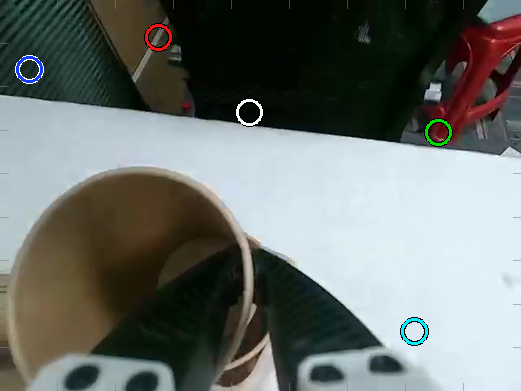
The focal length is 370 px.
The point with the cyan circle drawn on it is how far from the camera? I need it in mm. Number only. 327
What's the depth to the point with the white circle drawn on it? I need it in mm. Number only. 679
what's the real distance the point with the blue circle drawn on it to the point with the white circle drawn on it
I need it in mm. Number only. 556
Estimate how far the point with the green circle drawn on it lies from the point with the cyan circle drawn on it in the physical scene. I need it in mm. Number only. 1069
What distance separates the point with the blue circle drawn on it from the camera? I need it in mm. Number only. 843
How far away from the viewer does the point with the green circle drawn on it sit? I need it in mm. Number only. 1241
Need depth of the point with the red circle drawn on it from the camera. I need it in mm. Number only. 1164
